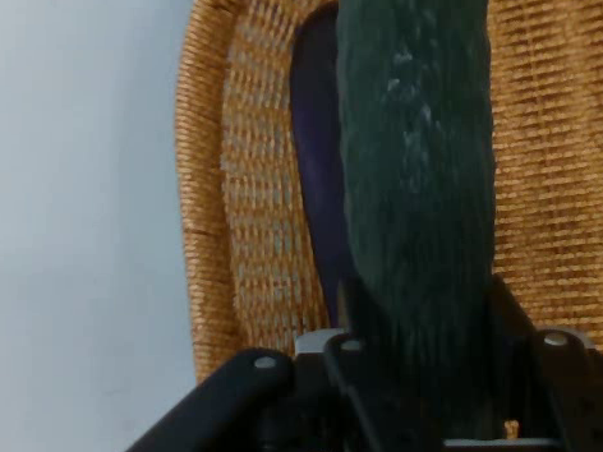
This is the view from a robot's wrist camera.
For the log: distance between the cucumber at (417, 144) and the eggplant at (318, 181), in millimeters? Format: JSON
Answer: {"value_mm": 119}
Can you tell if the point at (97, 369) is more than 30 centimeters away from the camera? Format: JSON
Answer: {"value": true}
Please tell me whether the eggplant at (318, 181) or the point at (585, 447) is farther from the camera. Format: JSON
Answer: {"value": "eggplant at (318, 181)"}
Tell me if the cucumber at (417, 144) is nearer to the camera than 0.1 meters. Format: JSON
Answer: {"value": false}
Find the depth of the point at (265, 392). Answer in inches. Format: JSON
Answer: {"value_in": 5.3}
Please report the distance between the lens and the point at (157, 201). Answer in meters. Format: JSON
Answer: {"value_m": 0.383}
